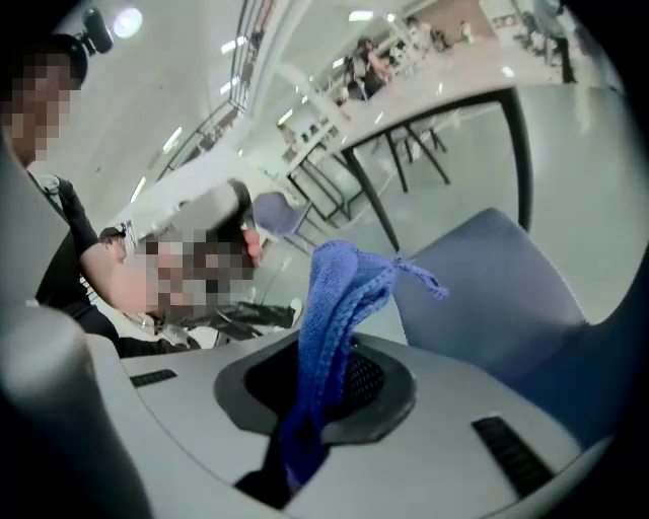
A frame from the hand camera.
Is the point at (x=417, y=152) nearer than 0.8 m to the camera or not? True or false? False.
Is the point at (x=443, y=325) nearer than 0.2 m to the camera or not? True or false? False.
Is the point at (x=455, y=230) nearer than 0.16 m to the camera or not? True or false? False.
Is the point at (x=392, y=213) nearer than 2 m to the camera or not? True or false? True.
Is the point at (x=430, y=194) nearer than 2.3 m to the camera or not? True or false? True.
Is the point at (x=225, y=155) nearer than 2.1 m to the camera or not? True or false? False.
